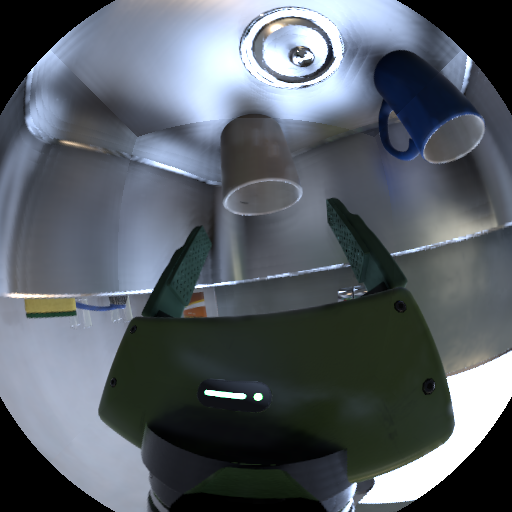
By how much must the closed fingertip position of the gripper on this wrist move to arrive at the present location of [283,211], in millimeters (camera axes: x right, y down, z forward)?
(33, -36, 102)

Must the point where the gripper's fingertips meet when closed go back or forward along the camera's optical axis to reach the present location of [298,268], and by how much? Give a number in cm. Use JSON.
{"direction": "forward", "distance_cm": 9.3}

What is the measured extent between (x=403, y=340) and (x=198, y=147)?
0.25 metres

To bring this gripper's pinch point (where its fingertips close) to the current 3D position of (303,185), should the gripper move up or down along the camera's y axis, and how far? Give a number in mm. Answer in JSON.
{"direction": "up", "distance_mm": 70}

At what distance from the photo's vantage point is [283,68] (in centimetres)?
8.6

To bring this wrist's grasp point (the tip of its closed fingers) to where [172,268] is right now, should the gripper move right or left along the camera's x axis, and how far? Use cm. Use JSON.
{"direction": "left", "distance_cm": 6.1}

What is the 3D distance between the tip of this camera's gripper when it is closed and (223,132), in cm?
11.8

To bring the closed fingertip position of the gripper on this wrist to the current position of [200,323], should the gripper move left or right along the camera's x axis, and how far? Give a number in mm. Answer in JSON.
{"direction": "left", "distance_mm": 25}

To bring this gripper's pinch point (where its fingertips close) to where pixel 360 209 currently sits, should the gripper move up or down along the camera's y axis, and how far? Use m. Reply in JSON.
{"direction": "up", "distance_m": 0.029}

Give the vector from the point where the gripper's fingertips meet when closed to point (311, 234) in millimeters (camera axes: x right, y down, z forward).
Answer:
(66, -1, 80)

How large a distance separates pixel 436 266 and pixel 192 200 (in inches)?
17.68

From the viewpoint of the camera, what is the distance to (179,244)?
223 mm

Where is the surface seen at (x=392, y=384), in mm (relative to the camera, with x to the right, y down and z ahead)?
(30, 28, 23)

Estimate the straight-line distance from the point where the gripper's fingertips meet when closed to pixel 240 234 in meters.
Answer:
0.15

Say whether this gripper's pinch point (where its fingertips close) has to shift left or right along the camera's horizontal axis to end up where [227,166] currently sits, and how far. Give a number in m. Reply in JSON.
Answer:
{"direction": "left", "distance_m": 0.033}

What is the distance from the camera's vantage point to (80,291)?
11.2 cm

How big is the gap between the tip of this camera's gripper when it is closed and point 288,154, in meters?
0.07

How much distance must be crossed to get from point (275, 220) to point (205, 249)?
13.9 cm

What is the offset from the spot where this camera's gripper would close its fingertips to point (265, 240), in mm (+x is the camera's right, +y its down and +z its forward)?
(7, 4, 123)

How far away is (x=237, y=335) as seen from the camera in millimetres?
46
